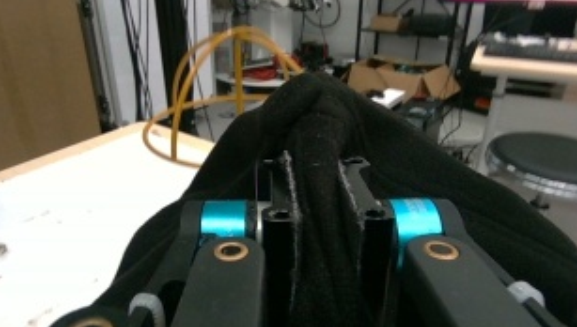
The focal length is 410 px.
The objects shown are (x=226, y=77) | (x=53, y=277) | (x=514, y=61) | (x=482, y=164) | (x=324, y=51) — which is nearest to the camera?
(x=53, y=277)

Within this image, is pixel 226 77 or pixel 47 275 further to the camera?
pixel 226 77

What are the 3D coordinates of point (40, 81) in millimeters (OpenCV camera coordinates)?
(-1151, -380, 1826)

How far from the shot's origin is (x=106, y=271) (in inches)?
17.11

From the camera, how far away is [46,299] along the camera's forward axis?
39.6 cm

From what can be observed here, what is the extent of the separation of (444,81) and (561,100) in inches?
40.79

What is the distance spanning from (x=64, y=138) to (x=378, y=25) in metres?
2.244

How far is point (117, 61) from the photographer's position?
1.980m

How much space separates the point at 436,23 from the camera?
2.780 m

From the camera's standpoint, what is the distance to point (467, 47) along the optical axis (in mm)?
2778

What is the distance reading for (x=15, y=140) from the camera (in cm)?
182.4

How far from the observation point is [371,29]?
3067 mm

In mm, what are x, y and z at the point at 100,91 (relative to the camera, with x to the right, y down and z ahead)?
(-996, -384, 2108)

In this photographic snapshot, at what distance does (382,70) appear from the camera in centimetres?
263.6

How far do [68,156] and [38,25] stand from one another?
1389 millimetres

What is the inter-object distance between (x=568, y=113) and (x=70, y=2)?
2157 millimetres

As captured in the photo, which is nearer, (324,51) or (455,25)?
(455,25)

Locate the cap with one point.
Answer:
[358, 126]
